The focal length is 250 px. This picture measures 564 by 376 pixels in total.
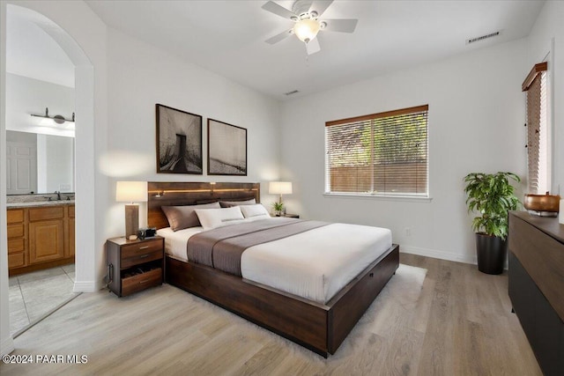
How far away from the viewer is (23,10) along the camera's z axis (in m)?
2.02

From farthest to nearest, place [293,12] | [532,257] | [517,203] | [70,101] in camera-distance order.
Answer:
[70,101], [517,203], [293,12], [532,257]

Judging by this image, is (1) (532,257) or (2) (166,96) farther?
(2) (166,96)

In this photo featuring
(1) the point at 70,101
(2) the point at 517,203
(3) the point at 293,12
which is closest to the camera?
(3) the point at 293,12

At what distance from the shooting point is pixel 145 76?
10.8 ft

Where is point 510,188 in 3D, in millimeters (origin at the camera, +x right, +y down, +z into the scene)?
(2855, 0, 3072)

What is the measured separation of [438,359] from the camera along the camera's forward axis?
1695 millimetres

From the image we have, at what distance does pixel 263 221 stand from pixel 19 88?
4.26m

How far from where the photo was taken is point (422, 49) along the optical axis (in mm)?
3463

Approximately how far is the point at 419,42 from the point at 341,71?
119 centimetres

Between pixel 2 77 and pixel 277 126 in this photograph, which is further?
pixel 277 126

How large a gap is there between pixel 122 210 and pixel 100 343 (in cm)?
164

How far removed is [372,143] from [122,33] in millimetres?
4037

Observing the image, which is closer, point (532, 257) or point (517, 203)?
point (532, 257)

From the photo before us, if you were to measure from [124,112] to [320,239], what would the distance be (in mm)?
2833

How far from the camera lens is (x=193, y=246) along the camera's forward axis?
2.70 m

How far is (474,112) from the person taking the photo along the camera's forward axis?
3.56 meters

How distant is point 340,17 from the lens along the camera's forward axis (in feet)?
9.04

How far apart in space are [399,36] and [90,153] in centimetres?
397

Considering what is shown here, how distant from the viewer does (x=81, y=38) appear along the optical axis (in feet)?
8.39

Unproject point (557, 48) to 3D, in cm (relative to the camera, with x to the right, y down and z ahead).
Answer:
(257, -130, 229)

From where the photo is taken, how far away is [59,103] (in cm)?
417

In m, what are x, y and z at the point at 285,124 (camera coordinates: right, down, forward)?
(0.09, -1.45, 5.63)
